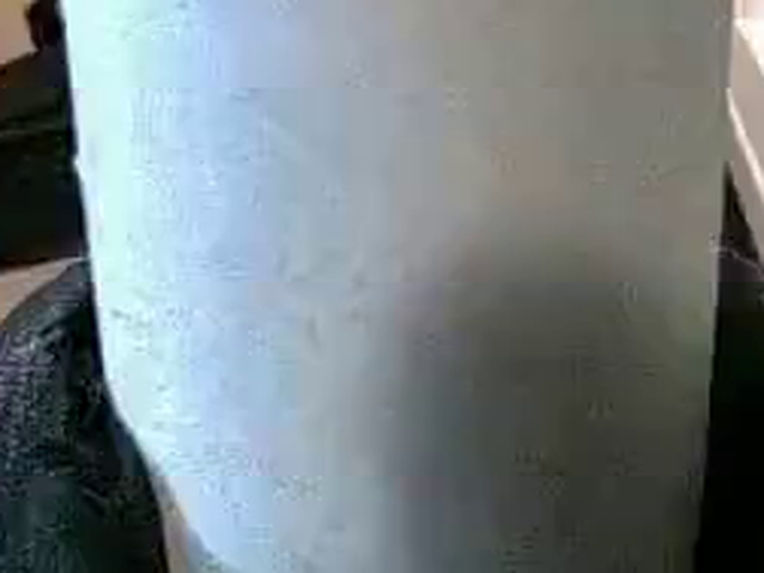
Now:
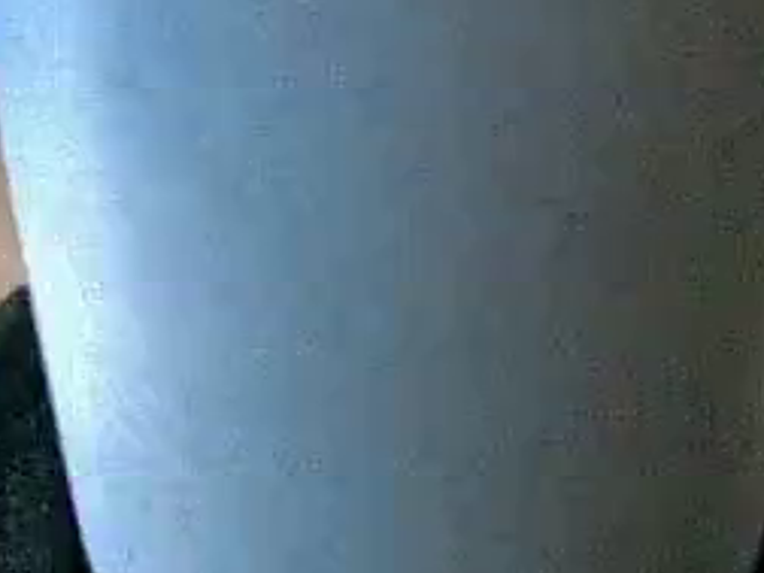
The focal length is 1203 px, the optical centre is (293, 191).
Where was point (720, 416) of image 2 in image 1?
on the gripper
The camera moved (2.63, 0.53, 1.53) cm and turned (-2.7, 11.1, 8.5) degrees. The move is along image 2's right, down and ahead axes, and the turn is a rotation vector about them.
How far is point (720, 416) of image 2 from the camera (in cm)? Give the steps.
Match in image 1: it moves with the camera, so can't triangulate
Depth: about 5.8 cm
